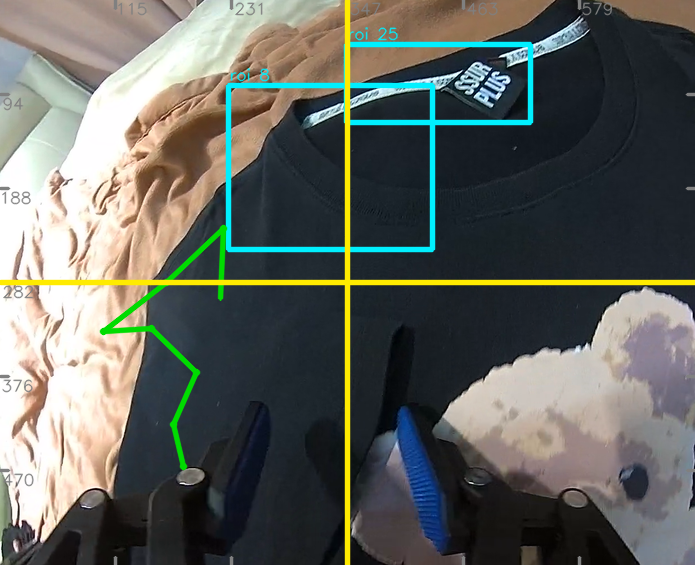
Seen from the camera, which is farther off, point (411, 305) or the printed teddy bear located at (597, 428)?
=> point (411, 305)
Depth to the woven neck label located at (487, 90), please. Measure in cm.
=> approximately 16cm
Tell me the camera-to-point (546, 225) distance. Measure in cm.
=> approximately 12cm
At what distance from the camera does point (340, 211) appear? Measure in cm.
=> approximately 17cm
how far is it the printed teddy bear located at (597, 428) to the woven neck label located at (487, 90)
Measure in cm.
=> approximately 16cm
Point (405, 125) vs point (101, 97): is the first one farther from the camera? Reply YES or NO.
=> NO
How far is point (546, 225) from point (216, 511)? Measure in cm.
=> approximately 14cm
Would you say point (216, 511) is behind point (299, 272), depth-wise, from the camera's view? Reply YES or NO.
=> NO
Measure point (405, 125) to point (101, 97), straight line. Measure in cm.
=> approximately 87cm
